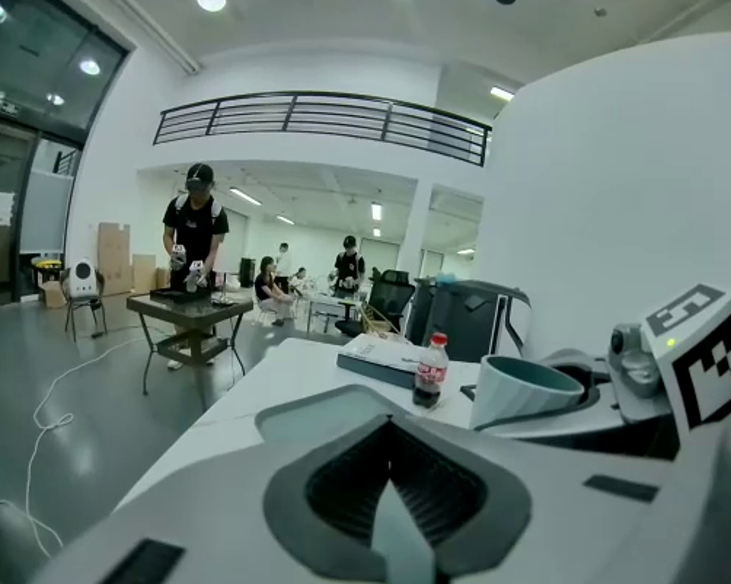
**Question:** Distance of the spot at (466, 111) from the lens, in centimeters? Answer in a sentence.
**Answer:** The camera sees the spot at (466, 111) at a depth of 310.8 cm.

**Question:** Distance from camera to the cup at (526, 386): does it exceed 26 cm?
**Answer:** no

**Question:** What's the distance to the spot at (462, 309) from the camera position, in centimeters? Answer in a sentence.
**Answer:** The depth of the spot at (462, 309) is 128.8 cm.

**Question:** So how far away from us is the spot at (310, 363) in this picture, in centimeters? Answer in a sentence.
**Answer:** The spot at (310, 363) appears at a camera distance of 54.9 cm.

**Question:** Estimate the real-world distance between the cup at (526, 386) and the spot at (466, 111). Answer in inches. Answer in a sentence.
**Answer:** The 3D distance between the cup at (526, 386) and the spot at (466, 111) comes to 188.3 in.

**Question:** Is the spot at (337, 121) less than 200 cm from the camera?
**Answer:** no

